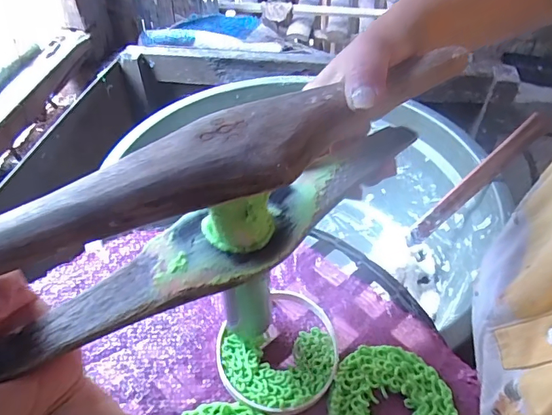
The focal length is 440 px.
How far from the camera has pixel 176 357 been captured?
0.320m

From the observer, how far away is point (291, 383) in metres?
0.302

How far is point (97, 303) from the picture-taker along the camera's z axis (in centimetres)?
22.1

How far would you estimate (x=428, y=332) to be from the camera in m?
0.329

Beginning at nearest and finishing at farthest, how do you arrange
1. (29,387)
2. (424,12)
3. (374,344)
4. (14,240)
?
1. (14,240)
2. (29,387)
3. (424,12)
4. (374,344)

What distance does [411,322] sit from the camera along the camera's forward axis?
1.103ft

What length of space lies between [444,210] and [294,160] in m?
0.319

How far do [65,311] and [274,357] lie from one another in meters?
0.160

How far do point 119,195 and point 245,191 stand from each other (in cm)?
5.6

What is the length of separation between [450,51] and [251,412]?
0.261 m

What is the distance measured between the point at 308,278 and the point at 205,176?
0.622 ft

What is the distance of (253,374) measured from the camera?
0.307 metres

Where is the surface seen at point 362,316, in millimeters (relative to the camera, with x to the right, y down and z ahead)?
(66, 83, 342)

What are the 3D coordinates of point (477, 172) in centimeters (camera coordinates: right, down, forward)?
(20.2, -3.5, 45.2)

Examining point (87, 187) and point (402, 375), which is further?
point (402, 375)

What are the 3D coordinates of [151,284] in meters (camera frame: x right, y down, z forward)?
(-0.065, 0.040, 0.230)

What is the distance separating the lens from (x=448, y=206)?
1.565 feet

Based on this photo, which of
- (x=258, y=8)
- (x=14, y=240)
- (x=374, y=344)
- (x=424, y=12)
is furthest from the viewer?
(x=258, y=8)

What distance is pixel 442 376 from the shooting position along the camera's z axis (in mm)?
309

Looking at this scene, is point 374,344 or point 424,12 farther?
point 374,344

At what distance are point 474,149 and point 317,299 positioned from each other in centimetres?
26.2

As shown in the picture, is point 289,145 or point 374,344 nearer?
point 289,145

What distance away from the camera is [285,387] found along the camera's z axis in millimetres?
300
